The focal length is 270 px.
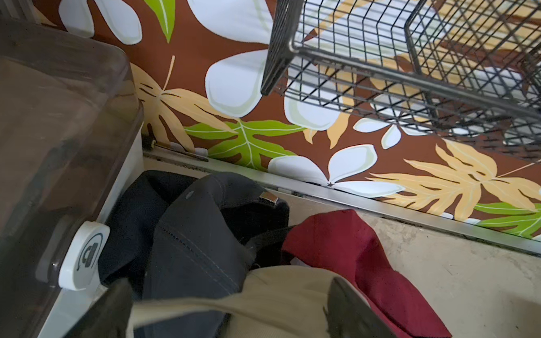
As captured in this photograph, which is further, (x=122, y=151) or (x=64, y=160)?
(x=122, y=151)

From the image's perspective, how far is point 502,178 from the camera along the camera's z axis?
45.7 centimetres

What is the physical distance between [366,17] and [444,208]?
0.397m

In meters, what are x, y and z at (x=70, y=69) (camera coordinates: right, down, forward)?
(-0.171, -0.079, 0.203)

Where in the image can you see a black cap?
(199, 238)

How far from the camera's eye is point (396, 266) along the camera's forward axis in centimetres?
45.3

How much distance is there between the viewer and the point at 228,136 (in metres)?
0.430

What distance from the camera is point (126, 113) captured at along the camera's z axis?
10.14 inches

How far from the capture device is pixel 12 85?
0.590ft

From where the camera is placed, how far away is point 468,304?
17.98 inches

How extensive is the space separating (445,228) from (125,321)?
56.0 cm

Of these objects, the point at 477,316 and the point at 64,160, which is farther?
the point at 477,316

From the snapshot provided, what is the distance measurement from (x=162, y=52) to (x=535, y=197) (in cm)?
59.0

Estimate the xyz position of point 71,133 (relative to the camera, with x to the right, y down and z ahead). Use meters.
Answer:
(-0.153, -0.025, 0.187)

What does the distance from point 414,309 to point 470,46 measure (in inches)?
10.13

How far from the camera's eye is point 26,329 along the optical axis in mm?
180

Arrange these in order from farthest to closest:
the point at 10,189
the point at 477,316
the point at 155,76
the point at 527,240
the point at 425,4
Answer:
the point at 527,240 > the point at 477,316 > the point at 155,76 > the point at 425,4 > the point at 10,189

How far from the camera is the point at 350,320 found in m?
0.085
